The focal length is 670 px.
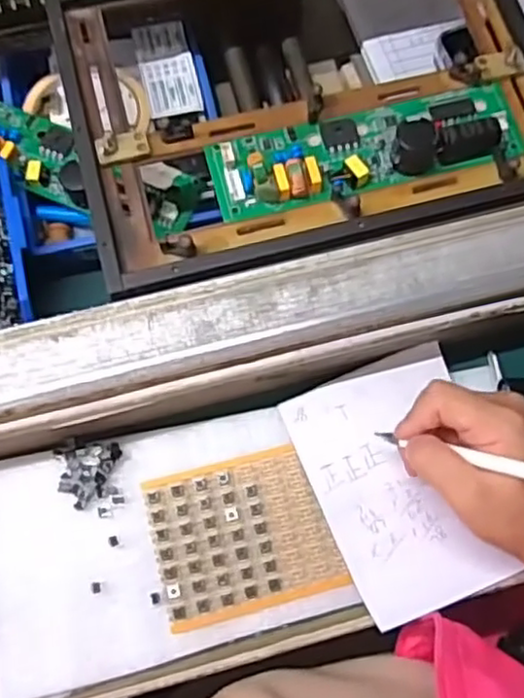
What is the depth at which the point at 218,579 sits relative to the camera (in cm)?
38.1

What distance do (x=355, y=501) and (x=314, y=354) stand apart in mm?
93

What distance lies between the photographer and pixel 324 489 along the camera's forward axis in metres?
0.394

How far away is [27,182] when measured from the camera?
1.590 feet

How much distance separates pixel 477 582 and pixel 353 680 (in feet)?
0.291

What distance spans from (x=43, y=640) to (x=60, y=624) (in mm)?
12

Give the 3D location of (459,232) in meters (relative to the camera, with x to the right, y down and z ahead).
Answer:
(0.113, -0.066, 0.383)

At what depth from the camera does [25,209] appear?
49.0cm

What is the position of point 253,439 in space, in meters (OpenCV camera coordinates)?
(-0.005, 0.055, 0.404)

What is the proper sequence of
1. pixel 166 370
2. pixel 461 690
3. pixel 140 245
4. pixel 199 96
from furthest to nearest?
1. pixel 199 96
2. pixel 140 245
3. pixel 166 370
4. pixel 461 690

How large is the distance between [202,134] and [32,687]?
335 mm

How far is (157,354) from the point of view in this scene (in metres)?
0.365

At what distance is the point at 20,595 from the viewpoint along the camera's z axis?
0.384 m

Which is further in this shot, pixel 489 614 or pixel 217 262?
pixel 489 614

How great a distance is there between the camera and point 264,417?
1.339ft

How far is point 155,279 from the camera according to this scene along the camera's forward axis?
387 mm

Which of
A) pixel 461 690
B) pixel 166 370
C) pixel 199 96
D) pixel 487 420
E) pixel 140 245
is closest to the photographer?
pixel 461 690

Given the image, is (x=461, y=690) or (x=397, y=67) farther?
(x=397, y=67)

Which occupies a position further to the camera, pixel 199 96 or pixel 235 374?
pixel 199 96

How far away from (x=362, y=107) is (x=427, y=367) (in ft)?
0.554

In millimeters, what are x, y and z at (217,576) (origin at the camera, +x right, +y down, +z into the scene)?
(-25, 130, 382)

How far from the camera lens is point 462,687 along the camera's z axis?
28.1 cm

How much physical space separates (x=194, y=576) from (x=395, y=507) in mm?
122
